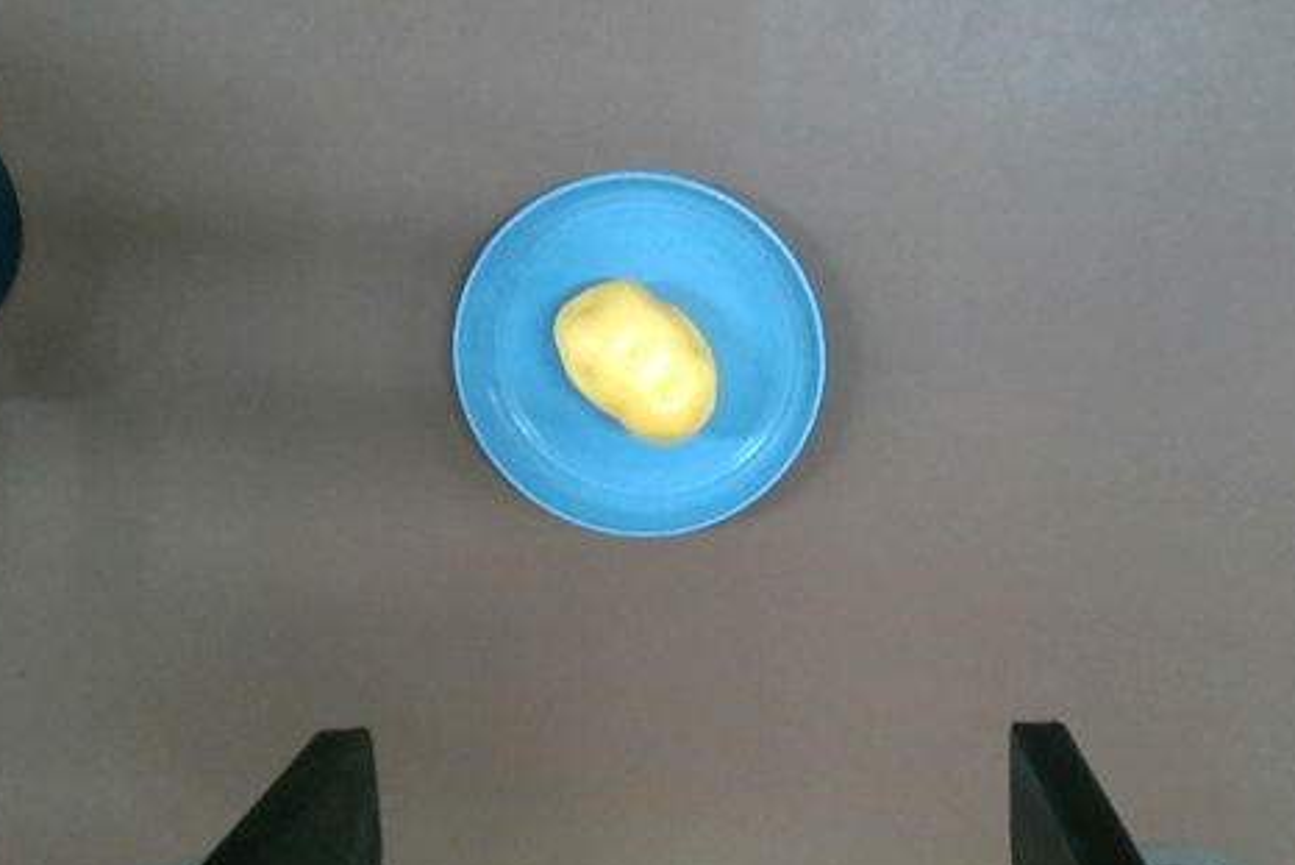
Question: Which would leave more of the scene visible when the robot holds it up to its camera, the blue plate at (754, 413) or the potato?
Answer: the potato

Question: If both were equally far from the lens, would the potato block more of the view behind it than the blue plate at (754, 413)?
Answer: no

